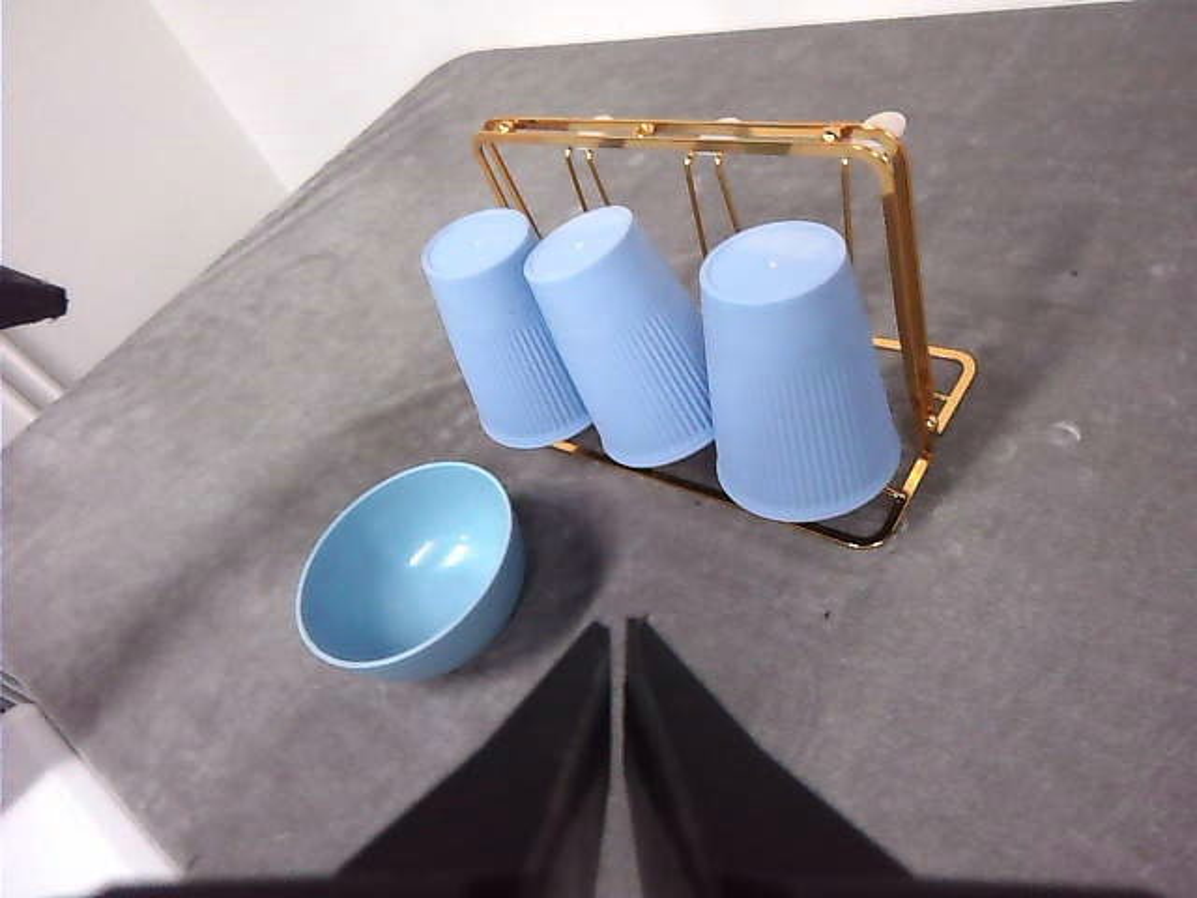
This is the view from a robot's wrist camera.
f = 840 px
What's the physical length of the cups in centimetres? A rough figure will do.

Approx. 12 cm.

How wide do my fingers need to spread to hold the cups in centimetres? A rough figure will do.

Approx. 7 cm.

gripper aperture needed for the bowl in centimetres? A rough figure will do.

Approx. 12 cm.

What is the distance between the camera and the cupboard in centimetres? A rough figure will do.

Approx. 34 cm.

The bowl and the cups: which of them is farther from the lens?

The bowl.

